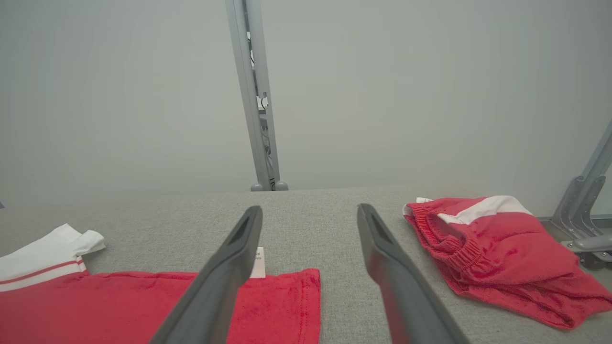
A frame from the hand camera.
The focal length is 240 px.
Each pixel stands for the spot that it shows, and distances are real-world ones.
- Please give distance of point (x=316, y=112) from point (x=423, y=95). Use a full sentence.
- Going straight from point (x=316, y=112) to point (x=423, y=95) covers 278 mm.
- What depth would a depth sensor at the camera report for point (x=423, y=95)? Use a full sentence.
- The range from the camera to point (x=423, y=95) is 601 mm.
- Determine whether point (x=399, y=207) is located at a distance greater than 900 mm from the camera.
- no
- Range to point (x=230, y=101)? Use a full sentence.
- The distance between the lens and point (x=230, y=101) is 619 mm.
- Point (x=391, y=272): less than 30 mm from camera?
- no
